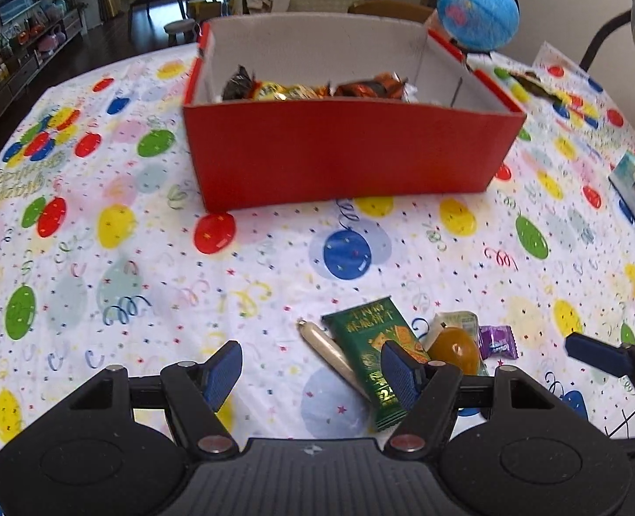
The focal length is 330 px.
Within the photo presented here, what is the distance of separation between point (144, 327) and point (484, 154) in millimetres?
312

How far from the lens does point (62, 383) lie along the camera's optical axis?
0.175m

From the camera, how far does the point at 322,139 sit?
0.220m

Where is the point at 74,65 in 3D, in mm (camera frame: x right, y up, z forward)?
(-2285, 1860, 2053)

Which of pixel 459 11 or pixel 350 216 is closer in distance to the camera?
pixel 350 216

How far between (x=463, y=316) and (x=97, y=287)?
27.9 centimetres

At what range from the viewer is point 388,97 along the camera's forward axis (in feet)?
0.945

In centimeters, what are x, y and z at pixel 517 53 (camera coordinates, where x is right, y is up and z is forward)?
(71.7, 74.0, 83.9)

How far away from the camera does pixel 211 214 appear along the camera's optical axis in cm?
26.6

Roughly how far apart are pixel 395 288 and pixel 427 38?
0.331 m

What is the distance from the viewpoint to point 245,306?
22.6cm

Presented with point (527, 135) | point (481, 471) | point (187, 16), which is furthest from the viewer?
point (187, 16)

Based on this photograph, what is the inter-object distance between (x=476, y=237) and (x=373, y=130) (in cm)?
14.2

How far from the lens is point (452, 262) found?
262mm

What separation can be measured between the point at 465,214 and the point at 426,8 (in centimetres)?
82.4

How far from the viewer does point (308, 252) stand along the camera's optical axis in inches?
10.03

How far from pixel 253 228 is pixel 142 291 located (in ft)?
0.335

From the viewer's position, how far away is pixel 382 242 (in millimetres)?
266

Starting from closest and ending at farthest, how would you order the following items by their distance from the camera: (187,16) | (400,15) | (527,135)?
(527,135) < (400,15) < (187,16)

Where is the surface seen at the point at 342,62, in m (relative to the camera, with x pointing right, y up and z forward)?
(0.033, 0.249, 0.364)

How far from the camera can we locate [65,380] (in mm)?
177

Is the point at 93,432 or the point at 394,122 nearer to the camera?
the point at 93,432

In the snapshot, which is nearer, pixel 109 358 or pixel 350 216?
pixel 109 358
